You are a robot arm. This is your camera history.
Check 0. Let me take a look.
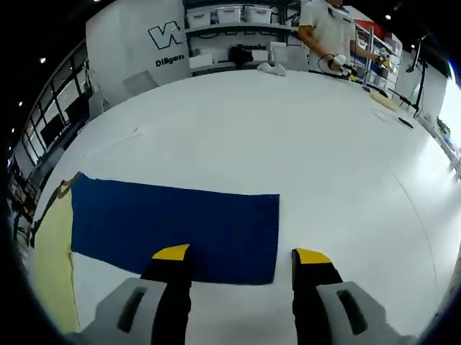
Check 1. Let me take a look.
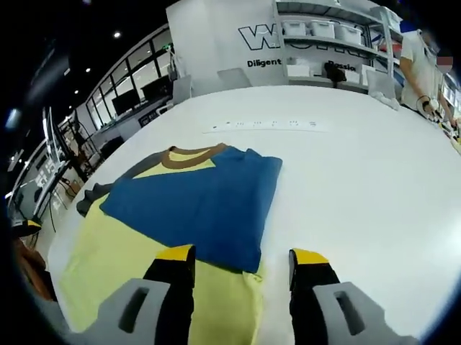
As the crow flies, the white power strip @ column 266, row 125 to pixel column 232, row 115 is 5.3 in.
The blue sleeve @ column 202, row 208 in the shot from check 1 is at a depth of 6.7 in.
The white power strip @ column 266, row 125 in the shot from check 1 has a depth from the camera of 12.4 in.
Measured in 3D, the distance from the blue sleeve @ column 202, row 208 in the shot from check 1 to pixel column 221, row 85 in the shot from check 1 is 97.0 in.
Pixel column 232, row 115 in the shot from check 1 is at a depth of 16.0 in.
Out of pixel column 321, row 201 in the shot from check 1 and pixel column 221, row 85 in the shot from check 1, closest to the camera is pixel column 321, row 201 in the shot from check 1.
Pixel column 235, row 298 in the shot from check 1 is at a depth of 3.8 in.
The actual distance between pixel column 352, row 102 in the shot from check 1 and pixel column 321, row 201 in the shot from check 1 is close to 22.0 in.
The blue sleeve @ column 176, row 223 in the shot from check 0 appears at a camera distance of 5.5 in.
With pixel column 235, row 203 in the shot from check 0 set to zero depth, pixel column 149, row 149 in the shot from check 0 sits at 3.4 in.
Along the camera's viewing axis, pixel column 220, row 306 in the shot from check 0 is 3.6 in out.
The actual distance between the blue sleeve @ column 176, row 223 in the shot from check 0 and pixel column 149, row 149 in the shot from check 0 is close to 6.8 in.
